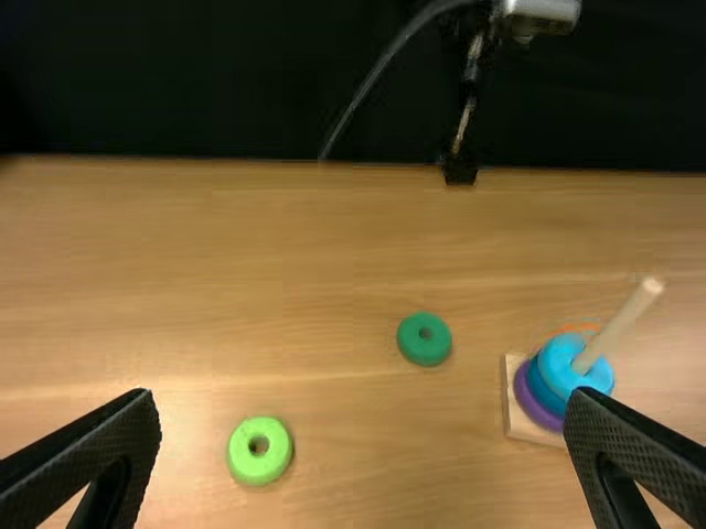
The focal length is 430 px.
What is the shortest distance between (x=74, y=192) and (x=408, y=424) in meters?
0.505

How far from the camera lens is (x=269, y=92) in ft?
1.996

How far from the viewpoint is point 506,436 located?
1.302 ft

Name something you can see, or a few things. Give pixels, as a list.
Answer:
- dark blue ring (543, 388)

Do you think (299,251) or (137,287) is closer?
(137,287)

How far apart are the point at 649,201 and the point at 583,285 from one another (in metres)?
0.284

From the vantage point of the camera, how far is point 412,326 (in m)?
0.447

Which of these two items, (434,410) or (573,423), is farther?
(434,410)

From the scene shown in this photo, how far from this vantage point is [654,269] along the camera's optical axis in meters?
0.587

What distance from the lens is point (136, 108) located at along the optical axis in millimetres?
591

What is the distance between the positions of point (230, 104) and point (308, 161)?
5.63 inches

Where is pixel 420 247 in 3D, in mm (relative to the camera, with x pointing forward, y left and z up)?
(561, -83, 19)

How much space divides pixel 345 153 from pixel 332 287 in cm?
30.1

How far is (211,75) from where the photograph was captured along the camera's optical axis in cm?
57.9

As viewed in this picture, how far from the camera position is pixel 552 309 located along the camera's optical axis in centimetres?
51.4

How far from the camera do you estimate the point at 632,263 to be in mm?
589

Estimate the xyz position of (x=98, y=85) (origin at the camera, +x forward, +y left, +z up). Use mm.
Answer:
(565, 342, 235)

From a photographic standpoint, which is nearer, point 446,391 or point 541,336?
point 446,391
